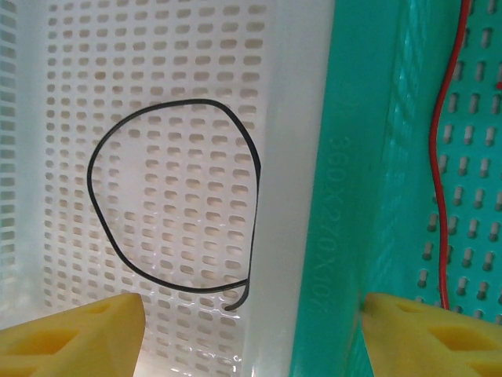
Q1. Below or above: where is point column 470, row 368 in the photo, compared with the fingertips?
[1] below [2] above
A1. [1] below

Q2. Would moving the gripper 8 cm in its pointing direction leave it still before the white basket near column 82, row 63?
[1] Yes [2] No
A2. [1] Yes

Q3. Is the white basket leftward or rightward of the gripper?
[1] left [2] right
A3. [1] left

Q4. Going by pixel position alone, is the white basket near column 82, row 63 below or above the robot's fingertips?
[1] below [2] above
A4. [2] above

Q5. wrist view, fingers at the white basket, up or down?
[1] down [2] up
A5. [2] up

